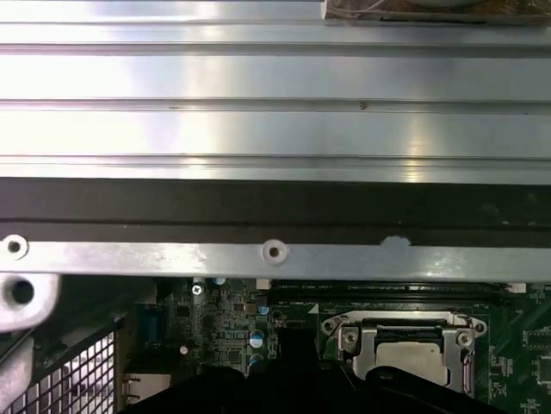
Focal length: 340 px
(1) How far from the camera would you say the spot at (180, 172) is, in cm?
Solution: 24.5 cm
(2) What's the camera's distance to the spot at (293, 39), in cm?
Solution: 23.9 cm
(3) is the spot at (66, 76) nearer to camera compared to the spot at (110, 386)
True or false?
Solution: false
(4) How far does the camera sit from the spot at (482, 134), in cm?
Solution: 24.1 cm
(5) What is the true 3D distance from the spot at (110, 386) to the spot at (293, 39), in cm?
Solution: 24.2 cm
